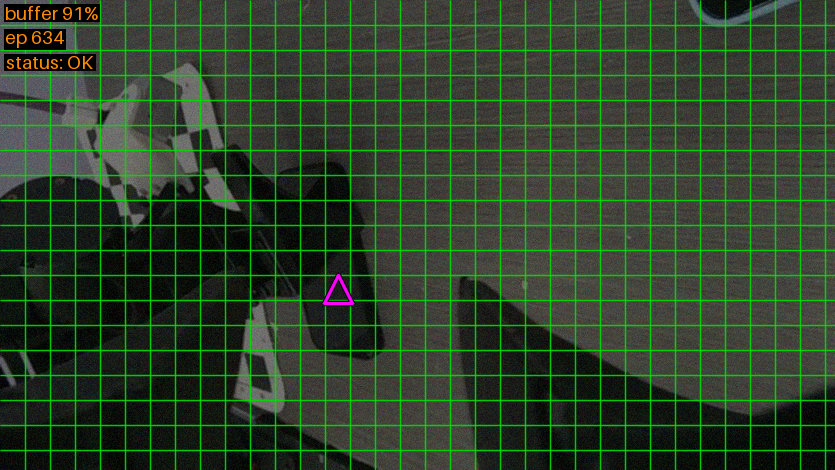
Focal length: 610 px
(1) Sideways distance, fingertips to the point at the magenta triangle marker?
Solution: left: 15 millimetres
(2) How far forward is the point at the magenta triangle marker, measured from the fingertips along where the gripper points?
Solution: 175 millimetres
